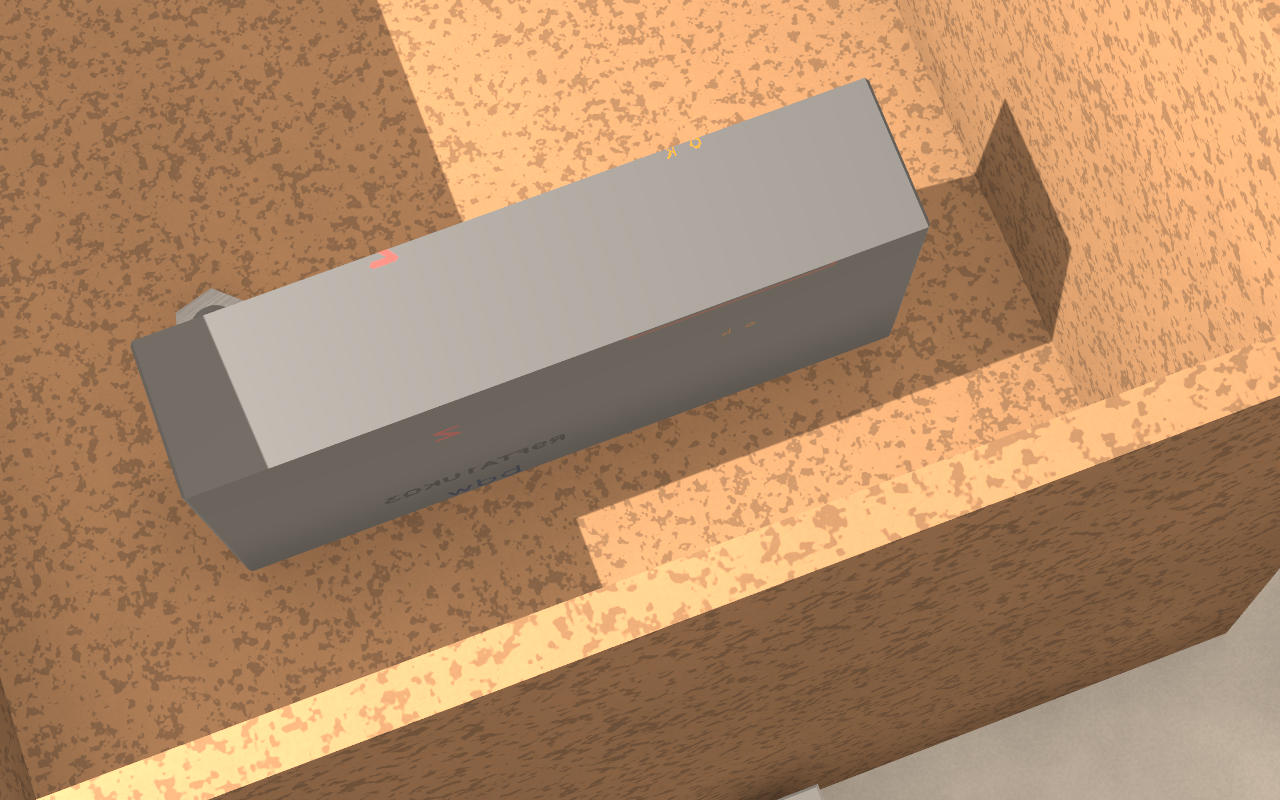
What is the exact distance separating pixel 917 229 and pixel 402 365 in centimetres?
11.8

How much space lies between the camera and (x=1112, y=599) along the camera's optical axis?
503mm

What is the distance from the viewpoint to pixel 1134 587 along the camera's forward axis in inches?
19.65

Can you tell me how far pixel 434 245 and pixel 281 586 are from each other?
0.12 meters

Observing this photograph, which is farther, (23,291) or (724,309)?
(23,291)

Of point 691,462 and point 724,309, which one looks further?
point 691,462

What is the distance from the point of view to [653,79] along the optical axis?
65.4 centimetres

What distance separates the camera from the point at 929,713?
0.55 meters

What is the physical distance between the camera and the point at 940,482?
15.29 inches

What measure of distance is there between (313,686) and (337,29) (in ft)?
0.60

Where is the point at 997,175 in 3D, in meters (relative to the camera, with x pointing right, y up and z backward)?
(0.092, 0.058, -0.619)

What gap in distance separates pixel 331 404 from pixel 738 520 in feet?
0.42

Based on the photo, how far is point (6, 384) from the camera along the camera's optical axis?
63.2cm

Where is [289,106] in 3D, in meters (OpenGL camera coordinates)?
(-0.095, 0.080, -0.655)

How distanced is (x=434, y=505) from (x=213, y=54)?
0.14m

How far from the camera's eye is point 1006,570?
43.7 cm

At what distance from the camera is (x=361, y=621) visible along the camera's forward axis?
608 millimetres

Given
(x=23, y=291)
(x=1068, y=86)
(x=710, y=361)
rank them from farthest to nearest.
1. (x=23, y=291)
2. (x=710, y=361)
3. (x=1068, y=86)

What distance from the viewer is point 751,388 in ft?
2.05

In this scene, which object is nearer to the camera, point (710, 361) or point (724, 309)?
point (724, 309)

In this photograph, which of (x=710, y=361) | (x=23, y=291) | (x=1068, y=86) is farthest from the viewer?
(x=23, y=291)

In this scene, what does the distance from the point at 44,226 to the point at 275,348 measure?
143 millimetres

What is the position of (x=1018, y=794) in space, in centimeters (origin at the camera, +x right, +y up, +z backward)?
(9.3, -9.6, -59.1)
